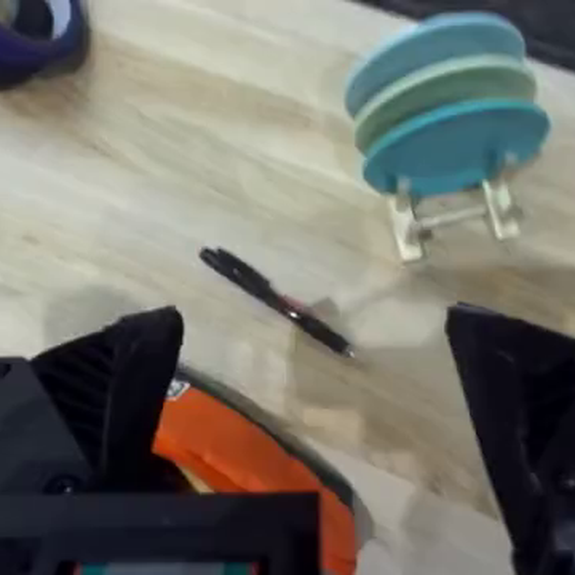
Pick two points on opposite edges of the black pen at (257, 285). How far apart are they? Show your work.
Actual span ≈ 13.1 cm
Edge pixels: (204, 249), (352, 350)
Apparent span = √((352 - 204)² + (350 - 249)²) = 179 px
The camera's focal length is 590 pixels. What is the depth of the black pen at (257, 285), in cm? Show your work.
Distance = focal length · actual span / apparent span = 590 · 13.1 / 179 = 43.2 cm
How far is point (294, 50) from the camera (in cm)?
44.8
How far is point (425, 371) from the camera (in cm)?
41.5
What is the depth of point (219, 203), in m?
0.444
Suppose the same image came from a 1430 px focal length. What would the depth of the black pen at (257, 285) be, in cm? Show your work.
Distance = focal length · actual span / apparent span = 1430 · 13.1 / 179 = 104.7 cm
